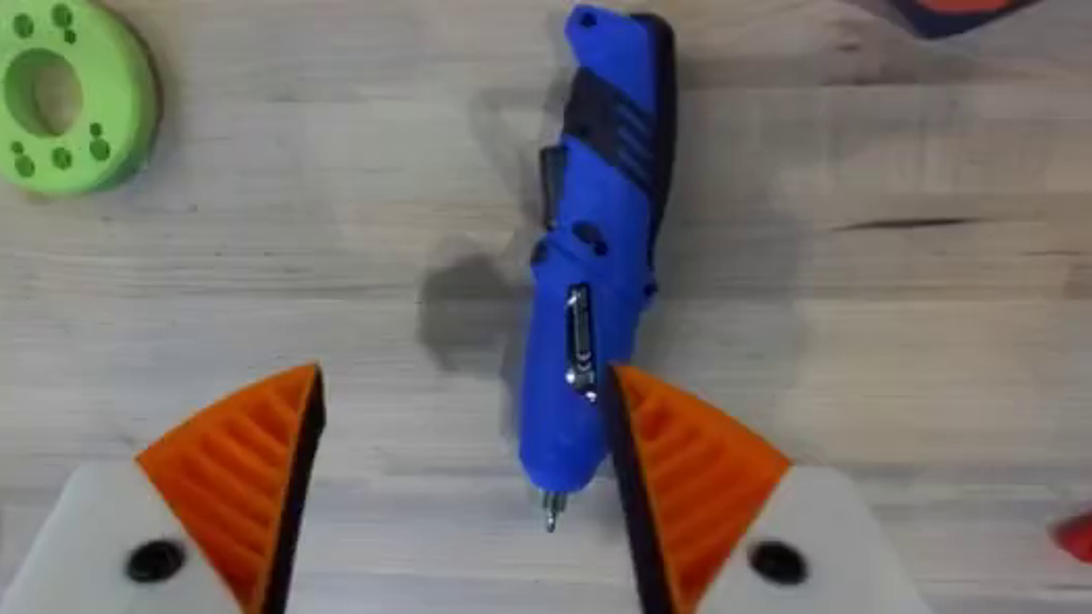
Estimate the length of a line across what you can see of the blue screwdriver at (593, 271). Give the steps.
Physical size ≈ 5.1 cm
Endpoints: (531, 263), (653, 279)
Size in pixels = √((653 − 531)² + (279 − 263)²) = 123 px
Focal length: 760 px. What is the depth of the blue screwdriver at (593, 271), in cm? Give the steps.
Depth = focal length × physical size / size in pixels = 760 × 5.1 / 123 = 31.5 cm
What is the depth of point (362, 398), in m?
0.380
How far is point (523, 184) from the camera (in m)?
0.348
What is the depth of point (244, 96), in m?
0.352
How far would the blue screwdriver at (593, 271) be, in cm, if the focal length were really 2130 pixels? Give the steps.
Depth = focal length × physical size / size in pixels = 2130 × 5.1 / 123 = 88.3 cm
